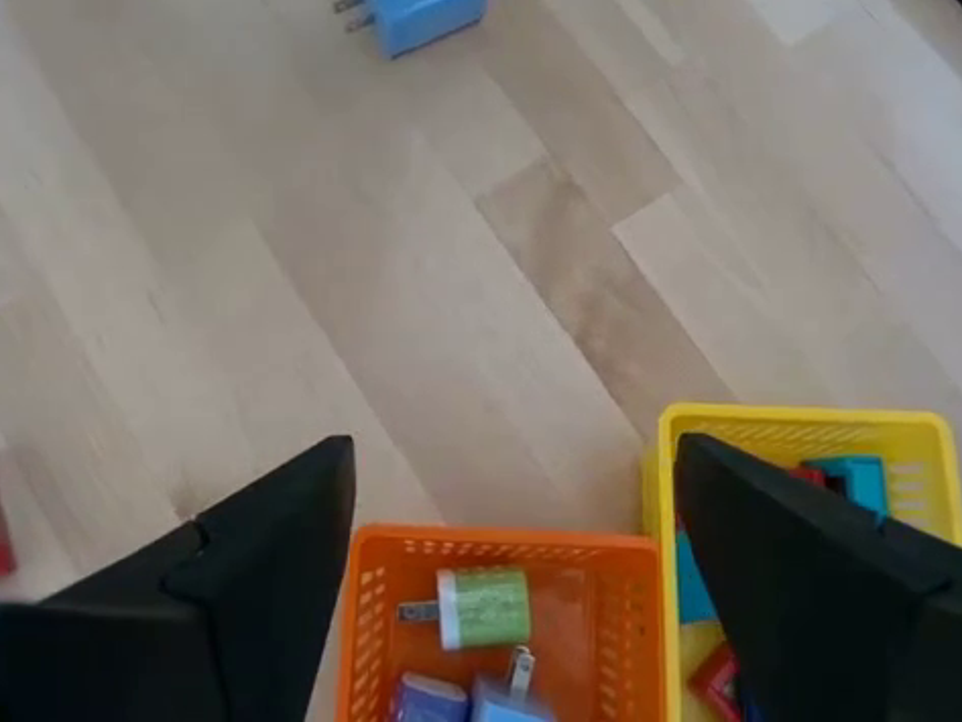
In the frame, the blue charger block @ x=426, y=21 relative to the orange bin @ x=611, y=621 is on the left.
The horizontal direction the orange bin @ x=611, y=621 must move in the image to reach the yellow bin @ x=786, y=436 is right.
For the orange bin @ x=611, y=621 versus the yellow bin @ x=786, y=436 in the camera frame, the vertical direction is down.
